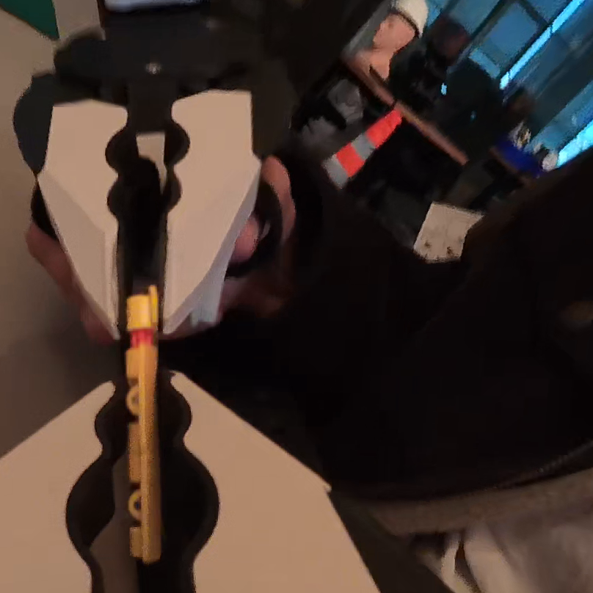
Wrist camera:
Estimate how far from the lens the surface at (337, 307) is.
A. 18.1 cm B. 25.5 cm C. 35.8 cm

C

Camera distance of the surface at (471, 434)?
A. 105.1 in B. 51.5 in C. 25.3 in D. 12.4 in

D

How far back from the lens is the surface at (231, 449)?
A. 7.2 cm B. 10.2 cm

B

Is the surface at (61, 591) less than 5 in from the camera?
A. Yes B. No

A

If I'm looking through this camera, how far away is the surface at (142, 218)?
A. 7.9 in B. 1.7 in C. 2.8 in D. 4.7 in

A

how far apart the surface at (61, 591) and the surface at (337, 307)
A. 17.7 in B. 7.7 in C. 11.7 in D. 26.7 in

C

